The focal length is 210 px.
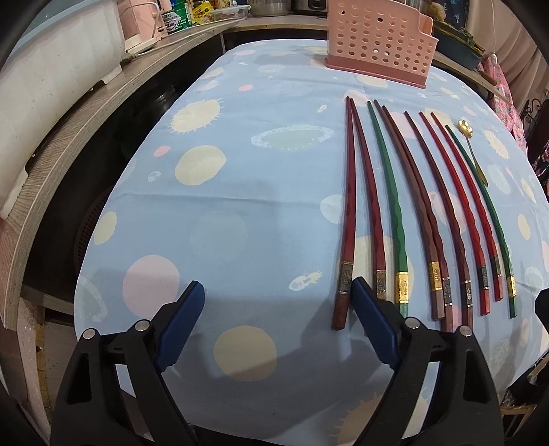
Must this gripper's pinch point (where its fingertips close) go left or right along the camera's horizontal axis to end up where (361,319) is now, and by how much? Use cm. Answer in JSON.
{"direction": "right", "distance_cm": 4.5}

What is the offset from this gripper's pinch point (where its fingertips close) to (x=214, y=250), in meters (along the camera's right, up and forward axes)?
(-0.040, 0.017, 0.003)

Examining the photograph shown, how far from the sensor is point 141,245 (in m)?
0.138

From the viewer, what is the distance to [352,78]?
243 millimetres

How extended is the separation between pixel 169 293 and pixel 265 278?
0.065 meters

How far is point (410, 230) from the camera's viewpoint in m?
0.129

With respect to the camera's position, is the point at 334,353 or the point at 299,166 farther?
the point at 299,166

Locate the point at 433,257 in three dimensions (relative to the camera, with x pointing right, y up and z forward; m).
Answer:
(0.110, -0.024, 0.115)

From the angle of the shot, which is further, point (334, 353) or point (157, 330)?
point (334, 353)

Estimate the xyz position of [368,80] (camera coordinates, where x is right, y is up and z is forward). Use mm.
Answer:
(138, 211, 240)

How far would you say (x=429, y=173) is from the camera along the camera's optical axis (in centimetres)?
15.2

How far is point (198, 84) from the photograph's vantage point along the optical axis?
0.264m

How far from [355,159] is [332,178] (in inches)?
1.28

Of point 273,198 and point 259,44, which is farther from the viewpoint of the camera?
point 259,44

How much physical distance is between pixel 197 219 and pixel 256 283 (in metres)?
0.064

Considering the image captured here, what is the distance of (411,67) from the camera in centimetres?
22.1

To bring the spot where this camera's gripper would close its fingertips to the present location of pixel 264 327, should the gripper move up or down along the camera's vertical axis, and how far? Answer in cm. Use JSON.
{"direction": "down", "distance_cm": 2.4}

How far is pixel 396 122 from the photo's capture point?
0.187m

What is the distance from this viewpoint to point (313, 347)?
3.96 inches

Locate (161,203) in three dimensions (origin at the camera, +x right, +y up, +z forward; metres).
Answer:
(-0.093, 0.015, 0.155)

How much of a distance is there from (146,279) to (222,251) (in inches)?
2.39

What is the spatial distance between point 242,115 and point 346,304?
20.1 cm

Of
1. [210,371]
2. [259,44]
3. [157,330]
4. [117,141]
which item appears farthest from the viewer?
[117,141]

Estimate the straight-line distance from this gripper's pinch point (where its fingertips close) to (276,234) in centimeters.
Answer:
2.8

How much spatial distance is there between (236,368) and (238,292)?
47 millimetres

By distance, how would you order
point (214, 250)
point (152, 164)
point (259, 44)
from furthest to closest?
point (259, 44)
point (152, 164)
point (214, 250)

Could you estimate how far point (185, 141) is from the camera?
0.190 meters
